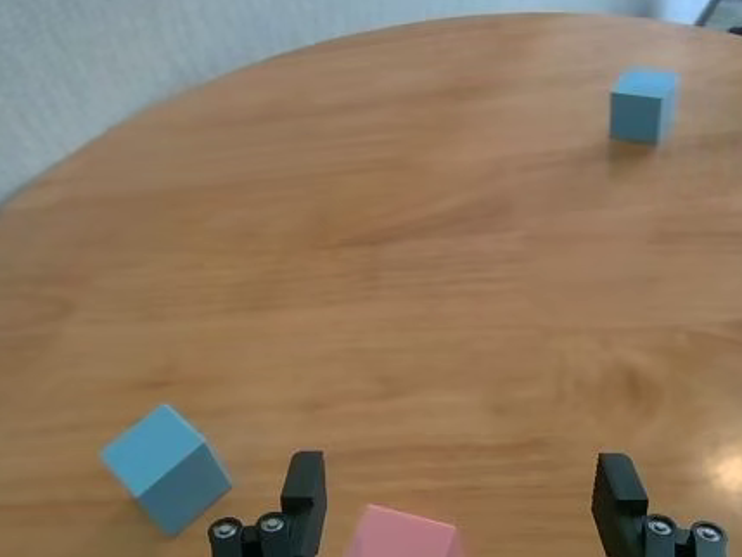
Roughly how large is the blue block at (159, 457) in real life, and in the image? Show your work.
Actual span ≈ 4.2 cm
Edges: (133, 426), (205, 510)
Apparent span = √((205 − 133)² + (510 − 426)²) = 111 px
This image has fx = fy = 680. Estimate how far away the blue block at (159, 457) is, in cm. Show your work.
Distance = focal length × actual span / apparent span = 680 × 4.2 / 111 = 25.7 cm
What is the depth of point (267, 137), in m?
0.479
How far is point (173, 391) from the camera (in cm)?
31.0
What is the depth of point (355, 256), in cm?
36.2
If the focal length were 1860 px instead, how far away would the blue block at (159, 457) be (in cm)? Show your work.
Distance = focal length × actual span / apparent span = 1860 × 4.2 / 111 = 70.4 cm
